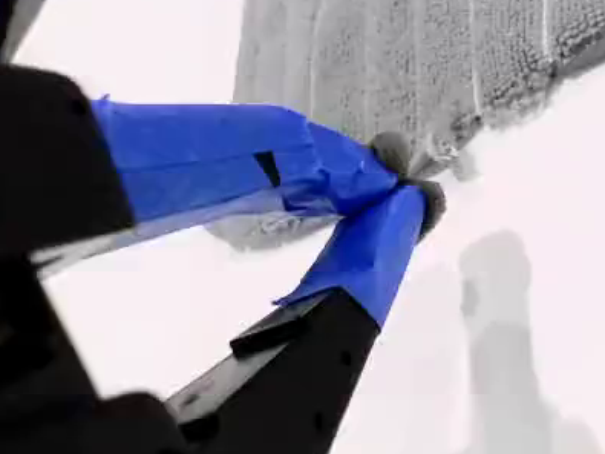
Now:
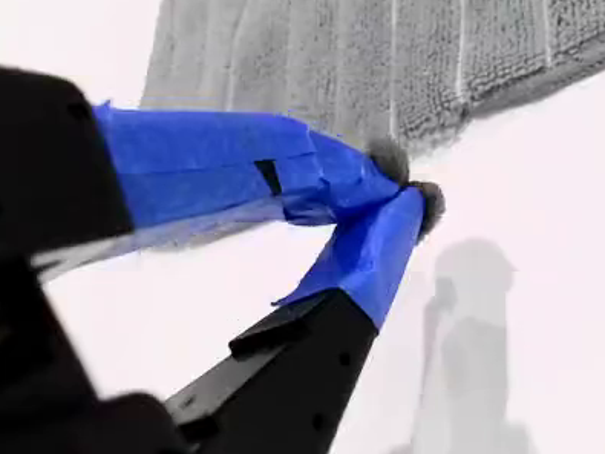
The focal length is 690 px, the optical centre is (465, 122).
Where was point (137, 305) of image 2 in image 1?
[235, 311]
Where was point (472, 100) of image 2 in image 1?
[561, 57]
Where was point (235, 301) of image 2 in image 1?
hidden
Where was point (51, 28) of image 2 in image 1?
[146, 50]
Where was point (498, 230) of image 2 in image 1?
[604, 198]
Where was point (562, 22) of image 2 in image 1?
out of view
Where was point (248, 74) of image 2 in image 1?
[327, 66]
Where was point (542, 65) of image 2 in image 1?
out of view
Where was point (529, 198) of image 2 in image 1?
out of view
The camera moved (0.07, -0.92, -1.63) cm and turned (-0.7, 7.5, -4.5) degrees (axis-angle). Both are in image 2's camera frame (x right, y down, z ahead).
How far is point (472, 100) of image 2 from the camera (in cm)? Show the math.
Match in image 1: (561, 57)
Lens distortion: small
With the camera's turn undone = (561, 57) rotated by (0.7, -7.5, 4.5) degrees = (475, 53)
Parallax in y = 53 - 100 = -47 px
Pixels from centre = 53 - 122 = -69 px
Depth = (focal length × move down - pixels from centre × move ahead) / parallax = (690 × (-0.92) - (-69) × (-1.63)) / (-47) = (-634.8 - 112.47) / (-47) = -747.27 / (-47) = 15.9 cm
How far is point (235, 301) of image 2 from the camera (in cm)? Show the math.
Match in image 1: hidden, so can't triangulate
Depth by eye ≈ 20.0 cm
